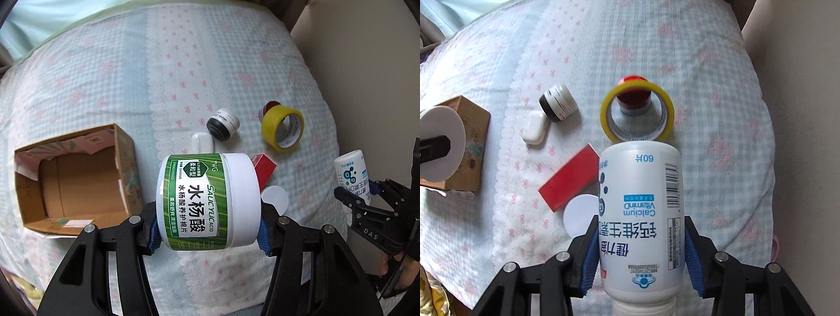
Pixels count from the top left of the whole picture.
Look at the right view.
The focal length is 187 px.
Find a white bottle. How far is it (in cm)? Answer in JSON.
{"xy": [640, 224], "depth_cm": 8.4}
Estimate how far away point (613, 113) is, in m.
0.30
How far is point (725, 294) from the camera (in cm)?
5.3
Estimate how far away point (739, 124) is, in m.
0.30
